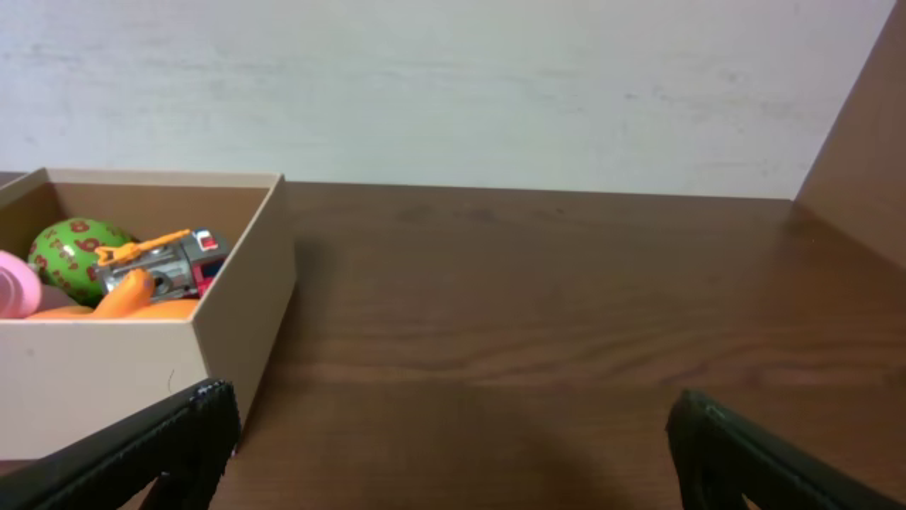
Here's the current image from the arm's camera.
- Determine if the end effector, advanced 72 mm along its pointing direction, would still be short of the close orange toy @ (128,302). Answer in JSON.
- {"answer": true}
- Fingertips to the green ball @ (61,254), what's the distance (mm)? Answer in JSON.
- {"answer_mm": 360}
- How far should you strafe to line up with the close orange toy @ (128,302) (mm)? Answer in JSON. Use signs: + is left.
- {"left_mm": 197}
